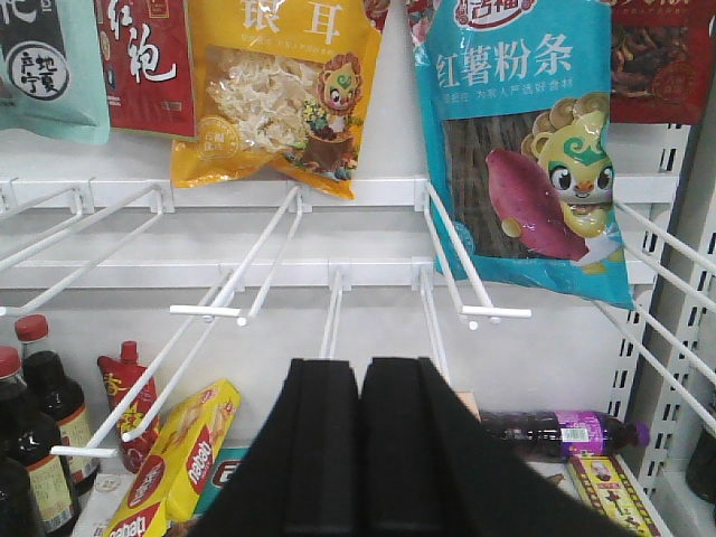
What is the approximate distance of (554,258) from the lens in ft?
1.65

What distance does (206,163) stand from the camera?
0.52 metres

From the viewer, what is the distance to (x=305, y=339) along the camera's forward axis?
695 millimetres

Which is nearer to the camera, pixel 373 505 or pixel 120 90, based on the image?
pixel 373 505

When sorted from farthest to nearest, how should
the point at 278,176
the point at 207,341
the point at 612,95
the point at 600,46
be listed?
the point at 207,341
the point at 278,176
the point at 612,95
the point at 600,46

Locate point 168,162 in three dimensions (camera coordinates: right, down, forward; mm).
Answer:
(-205, -91, 603)

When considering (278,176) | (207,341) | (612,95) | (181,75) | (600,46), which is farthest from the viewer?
(207,341)

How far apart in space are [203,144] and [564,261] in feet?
1.13

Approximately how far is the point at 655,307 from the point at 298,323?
461mm

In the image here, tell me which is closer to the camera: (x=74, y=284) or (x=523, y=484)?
(x=523, y=484)

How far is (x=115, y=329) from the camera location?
0.69 metres

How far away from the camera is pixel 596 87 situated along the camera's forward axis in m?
0.45

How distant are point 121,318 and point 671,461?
76.0cm

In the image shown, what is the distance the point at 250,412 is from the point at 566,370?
417mm

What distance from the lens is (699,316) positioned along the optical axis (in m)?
0.69

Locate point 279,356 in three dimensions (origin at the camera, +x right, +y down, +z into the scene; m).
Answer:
(-0.099, 0.141, 0.704)

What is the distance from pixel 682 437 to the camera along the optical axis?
751 mm

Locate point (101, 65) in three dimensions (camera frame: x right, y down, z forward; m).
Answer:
(-0.140, -0.100, 0.306)

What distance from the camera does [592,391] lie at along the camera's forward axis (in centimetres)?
72.6

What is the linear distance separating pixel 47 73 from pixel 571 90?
378mm

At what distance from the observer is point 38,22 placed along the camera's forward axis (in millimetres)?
292

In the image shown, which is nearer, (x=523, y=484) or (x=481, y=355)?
(x=523, y=484)

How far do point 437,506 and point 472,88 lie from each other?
46.3cm
